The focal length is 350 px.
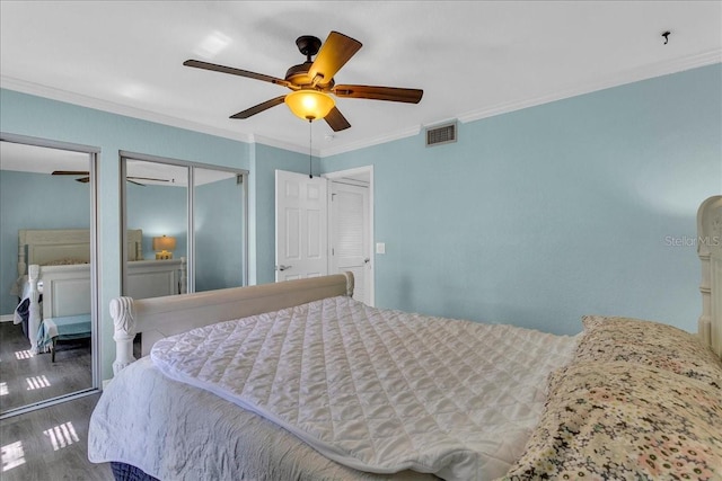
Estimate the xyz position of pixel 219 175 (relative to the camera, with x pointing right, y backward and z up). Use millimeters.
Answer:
(-1549, -3793, 716)

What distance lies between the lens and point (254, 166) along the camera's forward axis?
12.9 feet

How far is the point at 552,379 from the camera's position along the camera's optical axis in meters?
1.00

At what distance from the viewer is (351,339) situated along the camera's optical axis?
1881 millimetres

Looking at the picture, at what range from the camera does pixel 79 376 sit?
9.73ft

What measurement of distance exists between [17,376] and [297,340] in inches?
106

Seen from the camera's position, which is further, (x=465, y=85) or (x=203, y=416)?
(x=465, y=85)

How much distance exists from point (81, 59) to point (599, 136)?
365cm

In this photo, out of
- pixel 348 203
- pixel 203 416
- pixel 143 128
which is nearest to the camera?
pixel 203 416

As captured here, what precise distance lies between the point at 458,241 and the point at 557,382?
99.5 inches

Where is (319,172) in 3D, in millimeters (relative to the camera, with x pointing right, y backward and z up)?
(-554, -4664, 910)

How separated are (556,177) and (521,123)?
569mm

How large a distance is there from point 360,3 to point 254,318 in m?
1.87

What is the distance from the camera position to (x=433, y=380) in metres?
1.36

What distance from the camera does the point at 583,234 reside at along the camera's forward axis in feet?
8.79

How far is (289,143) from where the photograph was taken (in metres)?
4.23

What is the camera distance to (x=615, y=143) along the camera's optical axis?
8.36ft

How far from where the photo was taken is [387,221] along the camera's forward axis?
3930 mm

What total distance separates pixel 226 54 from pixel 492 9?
62.1 inches

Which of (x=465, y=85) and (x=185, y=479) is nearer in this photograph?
(x=185, y=479)

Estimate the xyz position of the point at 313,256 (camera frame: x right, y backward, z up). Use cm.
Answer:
(-60, -433, -20)

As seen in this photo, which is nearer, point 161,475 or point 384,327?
point 161,475

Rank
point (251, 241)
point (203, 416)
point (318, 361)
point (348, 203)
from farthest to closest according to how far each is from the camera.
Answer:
1. point (348, 203)
2. point (251, 241)
3. point (318, 361)
4. point (203, 416)
